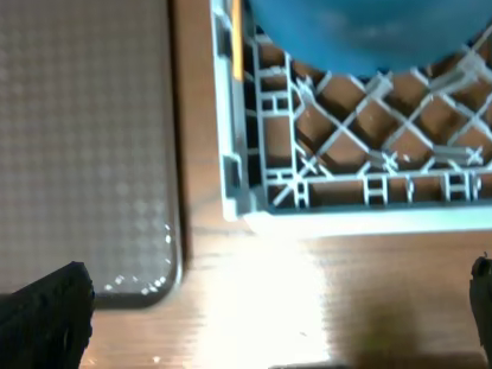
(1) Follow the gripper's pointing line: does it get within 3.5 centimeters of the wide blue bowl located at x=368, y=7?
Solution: No
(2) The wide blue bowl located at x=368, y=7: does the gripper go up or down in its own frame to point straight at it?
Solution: Up
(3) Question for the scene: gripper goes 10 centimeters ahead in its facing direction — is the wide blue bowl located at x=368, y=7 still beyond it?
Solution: Yes
